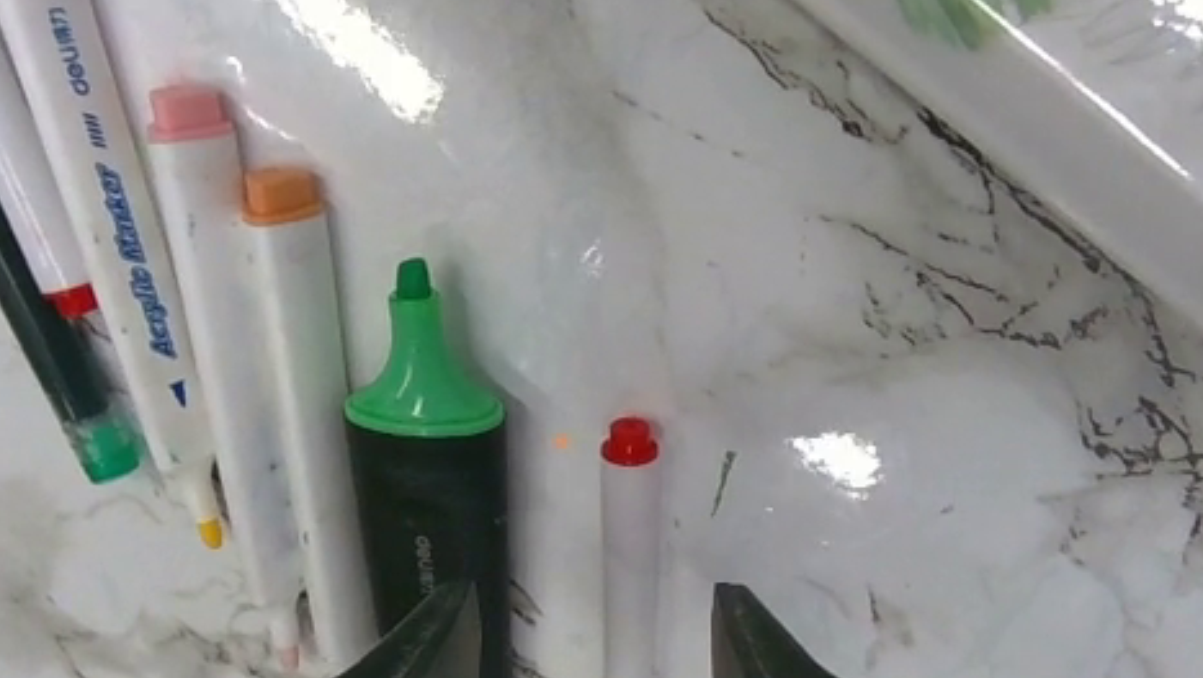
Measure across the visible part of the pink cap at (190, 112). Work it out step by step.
Real size: about 1.0 cm
Edge pixels: (153, 112), (225, 112)
Size in pixels = 225 - 153 = 72 px
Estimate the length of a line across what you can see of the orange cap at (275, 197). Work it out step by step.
Real size: about 1.1 cm
Edge pixels: (246, 197), (318, 197)
Size in pixels = 318 - 246 = 72 px
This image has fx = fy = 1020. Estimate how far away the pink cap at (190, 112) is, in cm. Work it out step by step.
Depth = focal length * real size / size in pixels = 1020 * 1.0 / 72 = 14.2 cm
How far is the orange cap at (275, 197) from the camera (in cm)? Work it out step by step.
Depth = focal length * real size / size in pixels = 1020 * 1.1 / 72 = 15.6 cm
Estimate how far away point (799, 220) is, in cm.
15.4
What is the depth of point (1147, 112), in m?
0.13
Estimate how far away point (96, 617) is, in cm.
21.6
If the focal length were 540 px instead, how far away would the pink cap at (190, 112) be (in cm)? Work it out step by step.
Depth = focal length * real size / size in pixels = 540 * 1.0 / 72 = 7.5 cm
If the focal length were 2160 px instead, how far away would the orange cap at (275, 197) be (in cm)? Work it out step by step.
Depth = focal length * real size / size in pixels = 2160 * 1.1 / 72 = 33.0 cm
